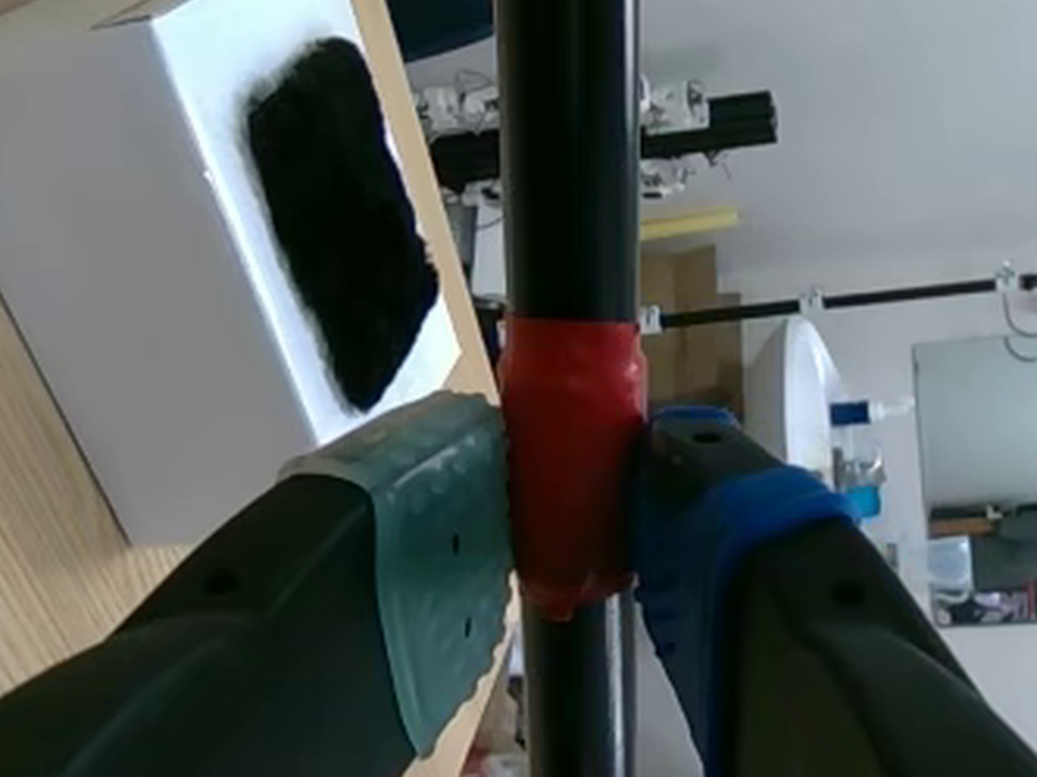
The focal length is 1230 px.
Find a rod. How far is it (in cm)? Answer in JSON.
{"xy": [557, 110], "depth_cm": 10.6}
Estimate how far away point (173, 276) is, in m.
0.32
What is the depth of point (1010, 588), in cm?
261.7
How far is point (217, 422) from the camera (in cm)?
34.2
